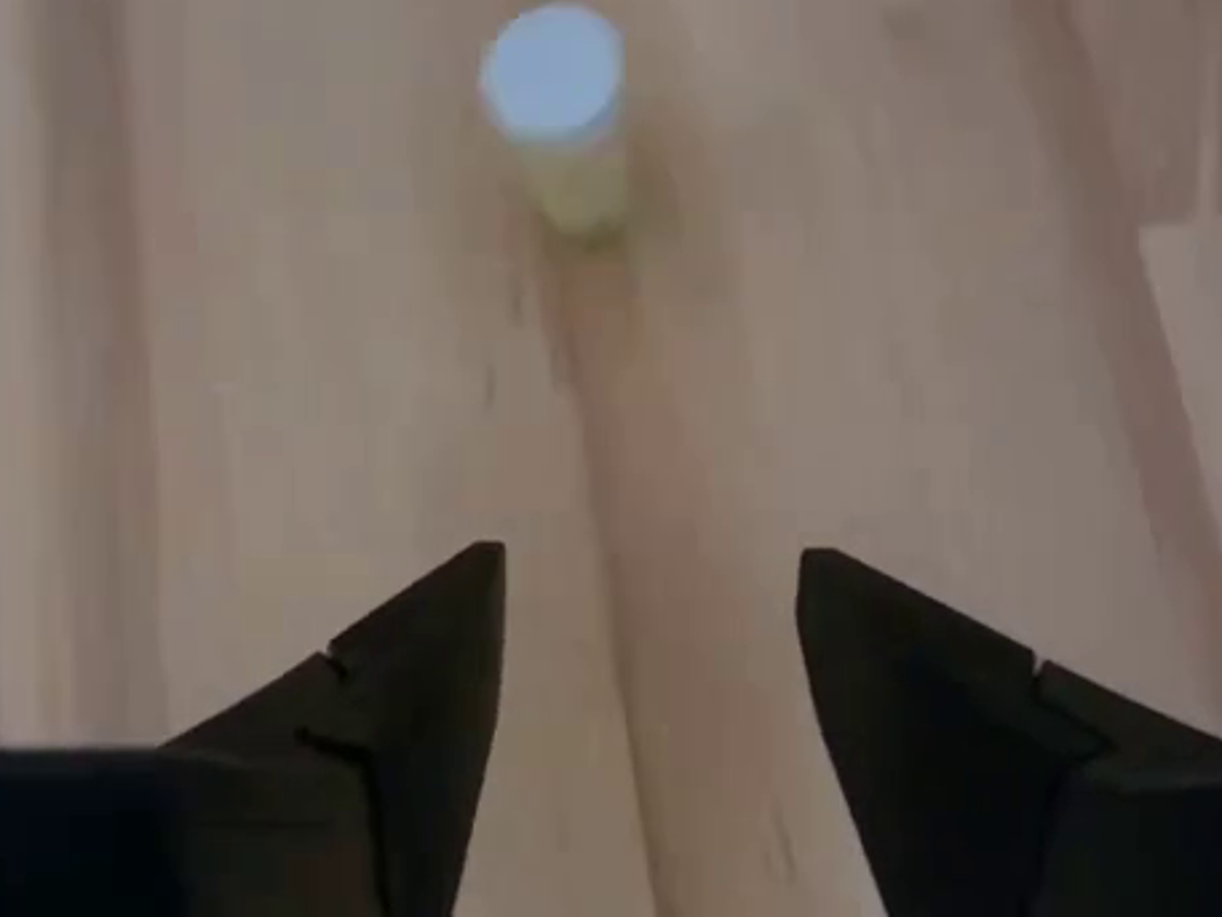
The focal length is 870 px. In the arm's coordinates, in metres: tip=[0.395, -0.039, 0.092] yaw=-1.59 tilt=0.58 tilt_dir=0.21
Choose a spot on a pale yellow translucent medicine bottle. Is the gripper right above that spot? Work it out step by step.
Pale yellow translucent medicine bottle: pixel (557, 52)
Where the gripper would land: (698, 614)
Offset right in the image ≈ -0.021 m
Offset up in the image ≈ 0.102 m
Image right, in the arm's axes = (cos(yaw), sin(yaw)) = (cos(-1.59), sin(-1.59)) = (-0.019, -1.000)
Image up, in the arm's axes = (-sin(yaw), cos(yaw)) = (1.000, -0.019)
Move = offset right × image right + offset up × image up = -0.021 × (-0.019, -1.000) + 0.102 × (1.000, -0.019) = (0.102, 0.019) m
New position = tip + move = (0.395, -0.039) + (0.102, 0.019) = (0.497, -0.020) m
Length of the move = √(0.102² + 0.019²) = 0.104 m
Lined up (within 0.02 m)? 0.104 ≥ 0.02, so no
